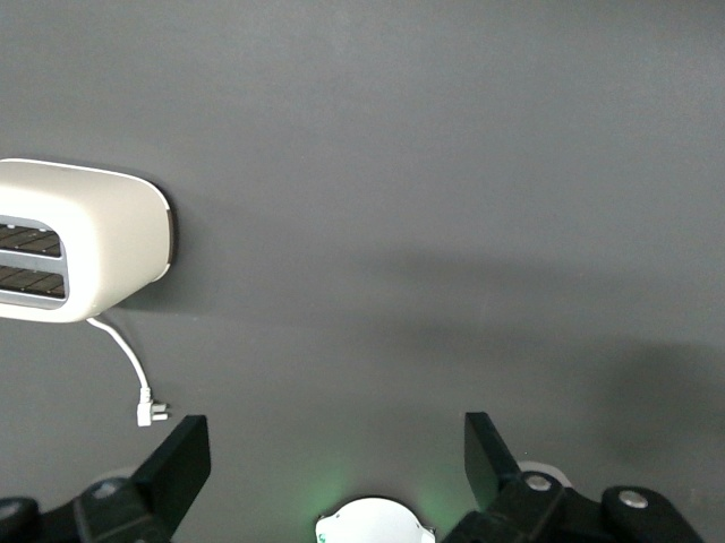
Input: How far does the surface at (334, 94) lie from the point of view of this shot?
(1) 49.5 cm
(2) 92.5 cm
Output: (1)
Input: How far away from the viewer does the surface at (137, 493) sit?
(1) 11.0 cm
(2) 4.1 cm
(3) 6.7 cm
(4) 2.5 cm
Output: (1)
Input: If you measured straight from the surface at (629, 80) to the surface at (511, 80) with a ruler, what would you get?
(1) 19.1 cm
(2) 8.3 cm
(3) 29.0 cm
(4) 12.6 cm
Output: (4)
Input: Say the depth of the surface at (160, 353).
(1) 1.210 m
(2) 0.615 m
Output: (2)
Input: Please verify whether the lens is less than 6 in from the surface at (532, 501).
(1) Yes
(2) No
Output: (1)
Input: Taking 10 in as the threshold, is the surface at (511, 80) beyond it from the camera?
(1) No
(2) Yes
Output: (2)
